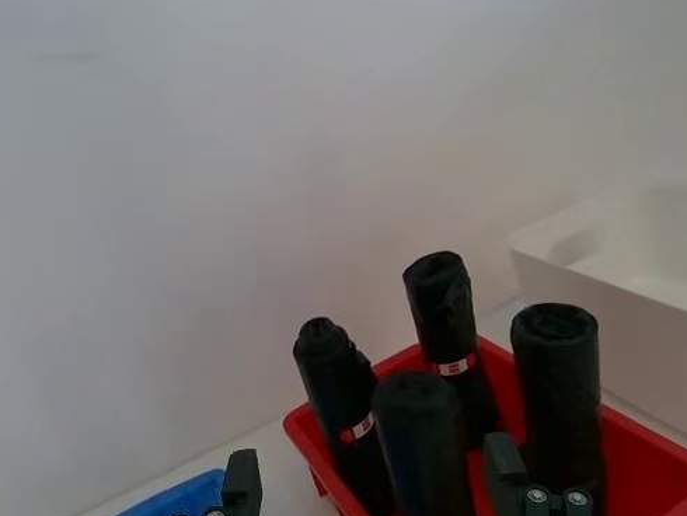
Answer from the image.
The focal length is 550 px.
The estimated depth of pixel column 530, row 17 from the camera is 543mm.
Depth-wise, of pixel column 354, row 188 and pixel column 675, row 345, the nearer is pixel column 675, row 345.
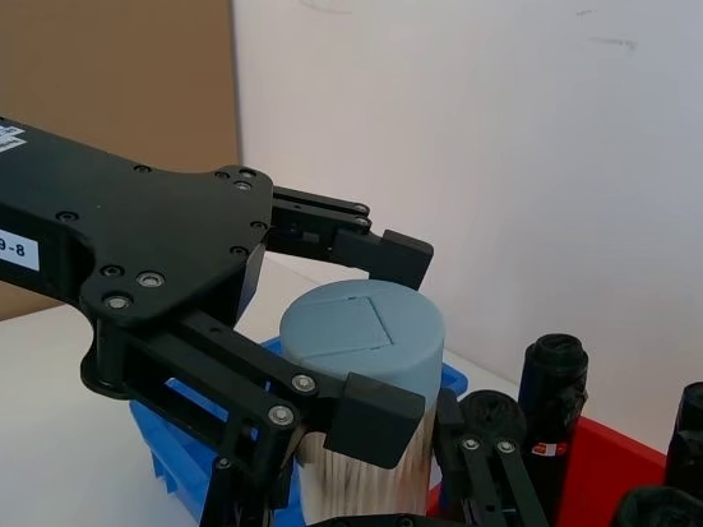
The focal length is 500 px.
The estimated depth of pixel column 513, row 521 from the camera is 126mm.
Depth-wise, of pixel column 264, row 93 and pixel column 162, row 471, the nearer is pixel column 162, row 471.
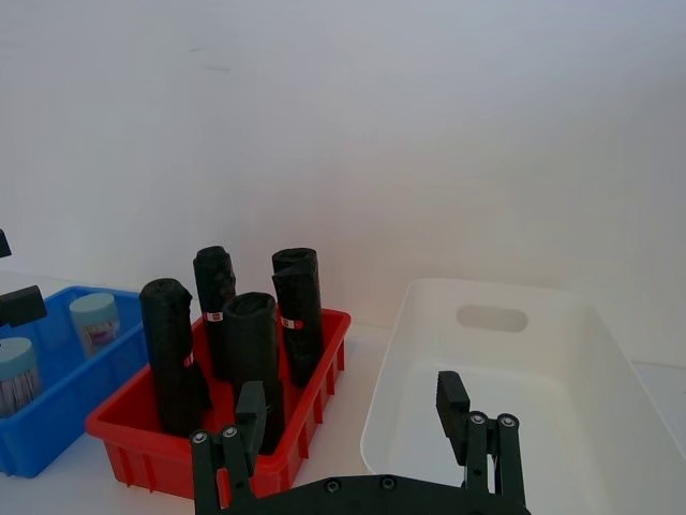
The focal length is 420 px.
The estimated depth of pixel column 282, row 274 from the camera is 424mm.
Depth-wise, of pixel column 64, row 239 and pixel column 491, row 236, the nearer is pixel column 491, row 236.
